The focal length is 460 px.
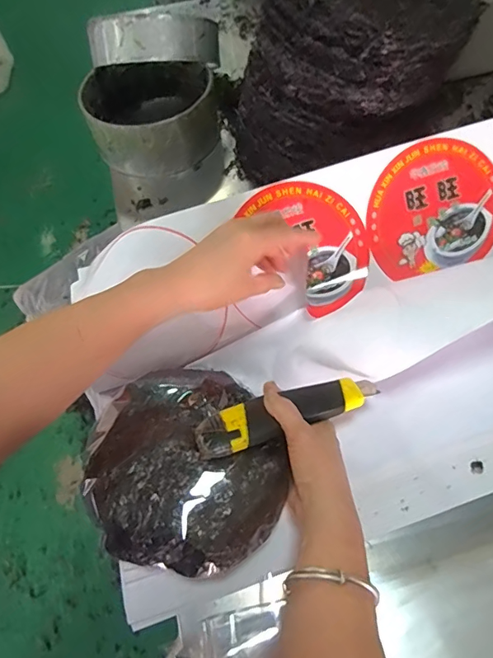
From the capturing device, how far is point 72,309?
1.110 ft

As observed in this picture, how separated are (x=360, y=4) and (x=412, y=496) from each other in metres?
0.44

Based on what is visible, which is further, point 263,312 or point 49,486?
point 49,486

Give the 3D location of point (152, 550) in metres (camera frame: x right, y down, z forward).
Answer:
(-0.069, 0.164, 0.344)

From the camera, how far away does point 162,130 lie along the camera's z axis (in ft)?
1.90

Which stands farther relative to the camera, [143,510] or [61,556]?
[61,556]

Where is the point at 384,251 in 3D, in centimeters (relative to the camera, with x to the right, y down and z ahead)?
(13.6, -7.6, 45.8)

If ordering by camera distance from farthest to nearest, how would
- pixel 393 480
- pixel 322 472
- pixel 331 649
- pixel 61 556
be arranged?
pixel 61 556
pixel 393 480
pixel 322 472
pixel 331 649

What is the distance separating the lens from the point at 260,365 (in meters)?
0.46

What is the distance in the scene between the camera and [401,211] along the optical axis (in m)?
0.45

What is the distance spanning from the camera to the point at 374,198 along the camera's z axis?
0.45m

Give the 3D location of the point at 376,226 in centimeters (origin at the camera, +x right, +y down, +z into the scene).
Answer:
(12.7, -10.0, 45.3)

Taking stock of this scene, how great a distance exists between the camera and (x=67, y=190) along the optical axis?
5.321 feet

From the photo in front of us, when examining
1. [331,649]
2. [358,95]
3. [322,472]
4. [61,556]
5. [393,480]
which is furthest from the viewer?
[61,556]

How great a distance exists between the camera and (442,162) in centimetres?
44.5

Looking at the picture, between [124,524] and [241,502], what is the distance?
8.8cm

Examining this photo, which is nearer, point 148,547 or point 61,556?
point 148,547

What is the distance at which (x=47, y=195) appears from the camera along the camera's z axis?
1.61m

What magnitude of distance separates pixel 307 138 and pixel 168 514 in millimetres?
400

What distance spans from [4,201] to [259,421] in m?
1.57

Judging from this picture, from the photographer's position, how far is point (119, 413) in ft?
1.29

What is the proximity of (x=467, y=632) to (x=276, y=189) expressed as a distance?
387 mm

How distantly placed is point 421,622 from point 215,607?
0.16 meters
